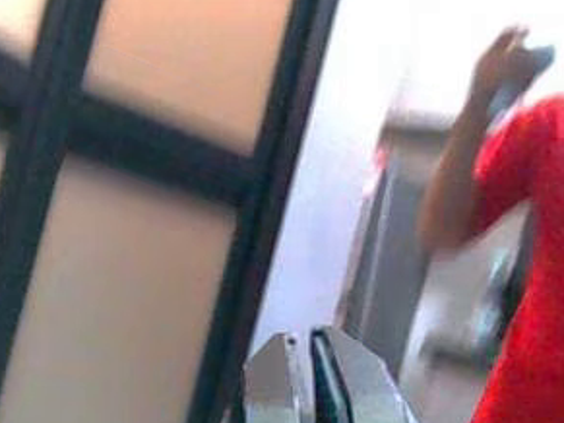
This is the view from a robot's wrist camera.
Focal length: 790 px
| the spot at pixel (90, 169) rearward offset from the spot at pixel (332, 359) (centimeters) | 76 |
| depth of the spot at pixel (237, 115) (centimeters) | 100 |
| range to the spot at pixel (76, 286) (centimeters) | 85 |
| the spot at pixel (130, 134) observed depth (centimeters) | 88 |
